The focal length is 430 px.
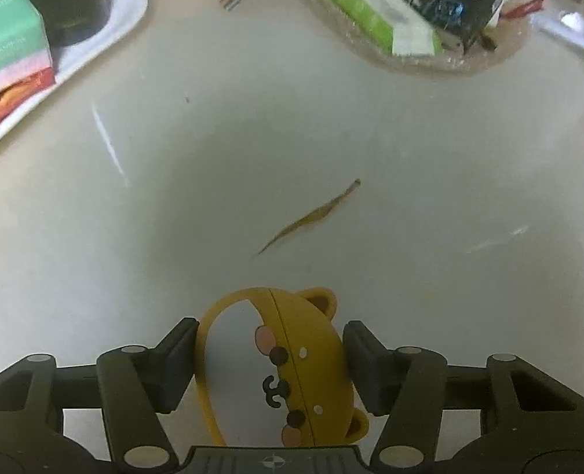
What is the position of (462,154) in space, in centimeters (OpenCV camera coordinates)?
(12.1, -5.8, 28.5)

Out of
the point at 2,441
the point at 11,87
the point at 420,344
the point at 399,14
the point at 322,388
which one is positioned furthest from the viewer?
the point at 399,14

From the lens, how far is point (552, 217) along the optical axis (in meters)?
0.273

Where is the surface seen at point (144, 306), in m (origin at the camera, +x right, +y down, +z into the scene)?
(-0.076, 0.036, 0.213)

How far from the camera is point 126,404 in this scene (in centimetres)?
7.5

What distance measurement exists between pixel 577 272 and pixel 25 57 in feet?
1.363

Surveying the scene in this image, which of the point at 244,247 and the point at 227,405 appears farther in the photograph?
the point at 244,247

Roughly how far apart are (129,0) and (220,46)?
0.307 feet

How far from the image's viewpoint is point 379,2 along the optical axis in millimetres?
296

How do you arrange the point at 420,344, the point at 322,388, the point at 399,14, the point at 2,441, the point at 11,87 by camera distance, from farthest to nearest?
1. the point at 399,14
2. the point at 11,87
3. the point at 420,344
4. the point at 322,388
5. the point at 2,441

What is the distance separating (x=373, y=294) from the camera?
232 mm

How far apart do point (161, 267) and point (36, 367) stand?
0.464 ft

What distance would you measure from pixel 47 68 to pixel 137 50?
0.233ft

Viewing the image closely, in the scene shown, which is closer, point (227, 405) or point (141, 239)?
point (227, 405)

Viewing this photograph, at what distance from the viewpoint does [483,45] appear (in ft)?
1.075

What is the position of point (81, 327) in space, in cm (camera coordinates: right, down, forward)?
(-11.0, 4.8, 20.3)

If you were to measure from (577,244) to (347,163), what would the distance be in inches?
7.18

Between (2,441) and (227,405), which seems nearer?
(2,441)

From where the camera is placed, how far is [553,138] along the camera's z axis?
30.9cm

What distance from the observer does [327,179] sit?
0.855 feet

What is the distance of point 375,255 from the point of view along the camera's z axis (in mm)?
242

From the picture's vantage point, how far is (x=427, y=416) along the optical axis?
0.240 feet

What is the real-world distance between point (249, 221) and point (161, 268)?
0.056 metres
